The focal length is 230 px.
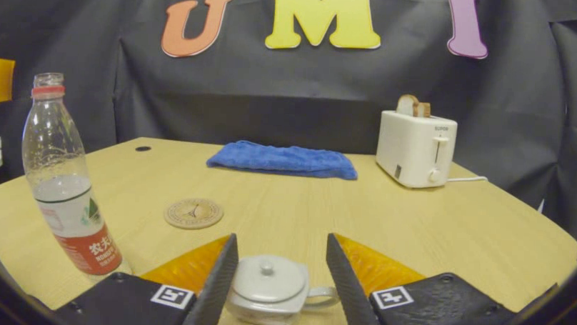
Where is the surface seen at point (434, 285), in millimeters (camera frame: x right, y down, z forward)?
(63, 64, 70)

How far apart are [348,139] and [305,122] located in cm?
14.1

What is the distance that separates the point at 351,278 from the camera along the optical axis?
0.09 metres

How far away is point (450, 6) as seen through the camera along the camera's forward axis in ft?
1.27

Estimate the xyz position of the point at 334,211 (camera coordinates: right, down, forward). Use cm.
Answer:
(7.6, 9.4, 36.4)

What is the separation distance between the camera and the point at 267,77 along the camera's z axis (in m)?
0.65

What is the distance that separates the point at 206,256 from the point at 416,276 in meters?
0.11

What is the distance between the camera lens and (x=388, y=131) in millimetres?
536

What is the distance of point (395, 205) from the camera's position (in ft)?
1.24

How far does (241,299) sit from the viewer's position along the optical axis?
119mm

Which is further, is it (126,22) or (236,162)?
(126,22)

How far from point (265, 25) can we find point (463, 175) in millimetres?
799

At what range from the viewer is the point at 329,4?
1.745 ft

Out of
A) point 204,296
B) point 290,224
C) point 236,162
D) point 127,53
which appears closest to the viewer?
point 204,296

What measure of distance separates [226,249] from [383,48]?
2.197ft

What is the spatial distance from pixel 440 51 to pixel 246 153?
0.66 meters

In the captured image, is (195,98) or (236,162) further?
(195,98)

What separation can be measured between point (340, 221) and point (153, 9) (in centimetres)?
115.8

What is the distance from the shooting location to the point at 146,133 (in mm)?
827

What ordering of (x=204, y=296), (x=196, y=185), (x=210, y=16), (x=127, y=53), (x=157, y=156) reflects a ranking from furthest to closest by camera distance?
(x=127, y=53) → (x=210, y=16) → (x=157, y=156) → (x=196, y=185) → (x=204, y=296)

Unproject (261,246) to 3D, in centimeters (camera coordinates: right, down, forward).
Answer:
(-3.3, 12.0, 26.9)

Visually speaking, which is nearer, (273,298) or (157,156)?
(273,298)

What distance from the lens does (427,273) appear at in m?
0.20
